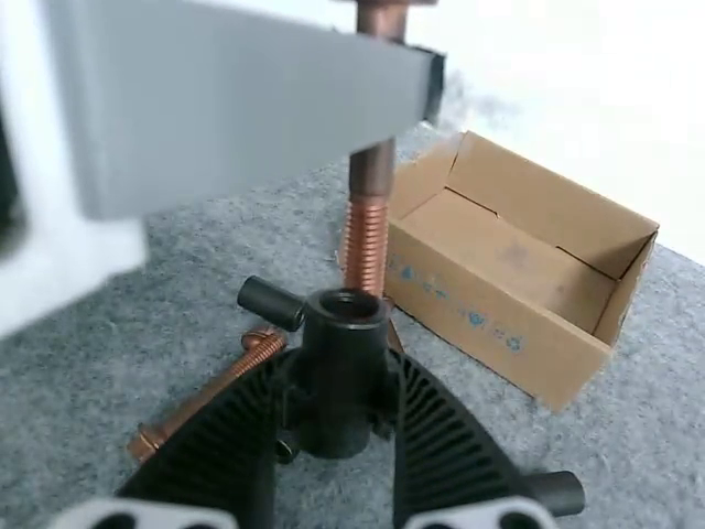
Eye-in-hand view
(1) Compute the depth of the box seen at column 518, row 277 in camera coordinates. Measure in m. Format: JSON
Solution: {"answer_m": 0.334}
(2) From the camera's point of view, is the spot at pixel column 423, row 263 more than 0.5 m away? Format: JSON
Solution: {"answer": false}
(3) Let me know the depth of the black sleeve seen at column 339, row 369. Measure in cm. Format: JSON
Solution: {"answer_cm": 10.5}
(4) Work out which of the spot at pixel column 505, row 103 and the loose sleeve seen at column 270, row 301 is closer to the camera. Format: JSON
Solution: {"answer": "loose sleeve seen at column 270, row 301"}
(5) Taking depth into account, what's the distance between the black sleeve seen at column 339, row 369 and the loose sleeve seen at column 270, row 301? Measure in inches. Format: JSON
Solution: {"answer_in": 6.1}
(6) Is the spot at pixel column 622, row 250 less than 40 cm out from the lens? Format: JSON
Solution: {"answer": true}
